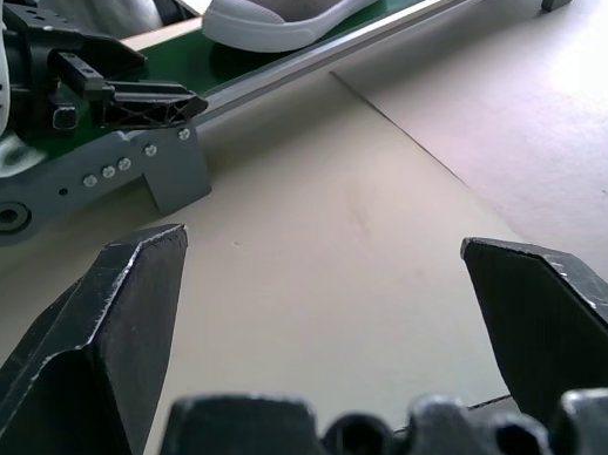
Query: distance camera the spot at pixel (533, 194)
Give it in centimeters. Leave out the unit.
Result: 30.0
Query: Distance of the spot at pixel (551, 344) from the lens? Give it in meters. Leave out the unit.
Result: 0.074
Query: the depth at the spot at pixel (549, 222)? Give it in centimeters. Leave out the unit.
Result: 28.2
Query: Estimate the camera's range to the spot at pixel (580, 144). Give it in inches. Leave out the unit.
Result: 13.1
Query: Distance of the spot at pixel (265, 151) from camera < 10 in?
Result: nope
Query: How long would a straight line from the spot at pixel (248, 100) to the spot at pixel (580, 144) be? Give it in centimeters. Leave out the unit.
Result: 23.6
